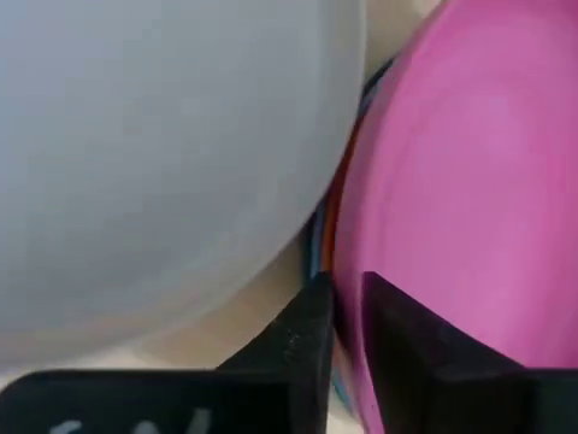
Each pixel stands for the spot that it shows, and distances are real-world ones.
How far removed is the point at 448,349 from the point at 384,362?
0.02 metres

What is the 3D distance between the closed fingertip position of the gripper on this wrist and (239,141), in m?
0.07

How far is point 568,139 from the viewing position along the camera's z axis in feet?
0.61

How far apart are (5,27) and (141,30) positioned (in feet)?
0.12

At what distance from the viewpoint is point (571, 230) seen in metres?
0.20

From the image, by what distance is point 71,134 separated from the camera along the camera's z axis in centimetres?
12.5

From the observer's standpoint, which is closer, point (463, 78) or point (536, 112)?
point (463, 78)

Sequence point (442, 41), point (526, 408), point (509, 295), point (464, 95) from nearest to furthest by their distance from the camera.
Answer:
point (526, 408) < point (442, 41) < point (464, 95) < point (509, 295)

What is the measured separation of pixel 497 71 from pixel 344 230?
0.355 feet

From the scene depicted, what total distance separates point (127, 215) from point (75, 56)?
0.05 meters

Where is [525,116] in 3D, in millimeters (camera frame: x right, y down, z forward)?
(110, -47, 174)

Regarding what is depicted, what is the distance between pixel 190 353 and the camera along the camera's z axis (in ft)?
0.50

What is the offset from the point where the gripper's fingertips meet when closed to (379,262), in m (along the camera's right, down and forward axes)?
(0.016, -0.003, 0.033)

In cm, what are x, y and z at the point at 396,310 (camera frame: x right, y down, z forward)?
(2.2, 1.9, 7.9)

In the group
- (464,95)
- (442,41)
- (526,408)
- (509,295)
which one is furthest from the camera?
(509,295)

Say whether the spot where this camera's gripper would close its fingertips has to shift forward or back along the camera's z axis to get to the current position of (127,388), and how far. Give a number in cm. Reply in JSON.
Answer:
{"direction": "back", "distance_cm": 7.2}

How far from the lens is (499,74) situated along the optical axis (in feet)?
0.52

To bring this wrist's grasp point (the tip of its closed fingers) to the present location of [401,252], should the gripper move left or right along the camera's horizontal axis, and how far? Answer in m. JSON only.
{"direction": "right", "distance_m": 0.026}

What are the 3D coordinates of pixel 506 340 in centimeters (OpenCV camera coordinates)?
(10.7, 6.1, 18.4)

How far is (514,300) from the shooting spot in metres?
0.19

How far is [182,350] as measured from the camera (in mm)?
151

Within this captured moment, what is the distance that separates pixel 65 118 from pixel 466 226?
0.16 m

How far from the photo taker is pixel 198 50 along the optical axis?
0.458 ft

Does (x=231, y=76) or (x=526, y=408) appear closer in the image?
(x=526, y=408)

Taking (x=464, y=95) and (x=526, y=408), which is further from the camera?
(x=464, y=95)

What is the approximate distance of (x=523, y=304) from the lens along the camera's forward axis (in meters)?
0.19
